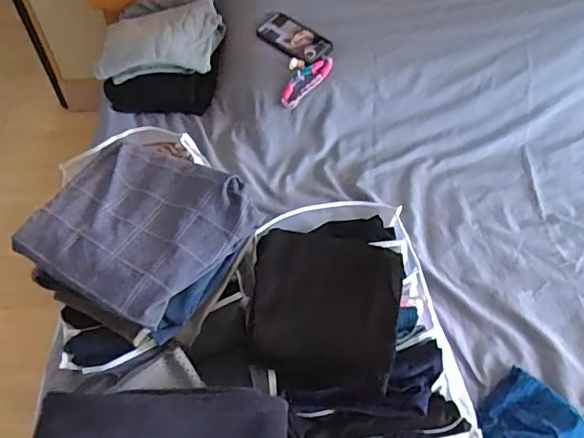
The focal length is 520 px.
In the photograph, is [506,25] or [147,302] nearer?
[147,302]

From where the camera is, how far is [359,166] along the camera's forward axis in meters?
1.144

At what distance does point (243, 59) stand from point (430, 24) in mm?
472

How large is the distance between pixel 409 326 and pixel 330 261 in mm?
147

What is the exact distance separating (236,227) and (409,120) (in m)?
0.629

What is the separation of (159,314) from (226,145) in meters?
0.595

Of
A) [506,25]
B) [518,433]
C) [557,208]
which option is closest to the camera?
[518,433]

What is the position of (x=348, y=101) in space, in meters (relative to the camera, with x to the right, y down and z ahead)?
(0.126, -0.263, 1.176)

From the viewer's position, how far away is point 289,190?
1123 mm

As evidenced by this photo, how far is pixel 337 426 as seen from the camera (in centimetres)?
68.0

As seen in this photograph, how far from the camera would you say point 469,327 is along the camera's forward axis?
0.929 meters

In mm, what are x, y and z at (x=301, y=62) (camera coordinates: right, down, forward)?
(21, -356, 1188)

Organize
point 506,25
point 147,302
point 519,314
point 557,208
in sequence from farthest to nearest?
point 506,25, point 557,208, point 519,314, point 147,302

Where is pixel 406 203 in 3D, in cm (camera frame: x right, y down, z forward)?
(24.4, -3.3, 111.5)

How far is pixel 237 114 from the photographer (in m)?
1.181

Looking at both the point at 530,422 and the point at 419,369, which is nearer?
the point at 419,369

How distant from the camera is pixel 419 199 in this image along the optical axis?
1.116 m

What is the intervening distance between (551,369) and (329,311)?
0.456 metres

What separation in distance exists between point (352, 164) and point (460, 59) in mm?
361

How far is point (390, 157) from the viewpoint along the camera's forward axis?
1.174 metres

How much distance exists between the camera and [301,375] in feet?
2.206

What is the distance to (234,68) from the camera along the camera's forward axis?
4.013 feet

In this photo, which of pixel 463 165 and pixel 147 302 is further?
pixel 463 165
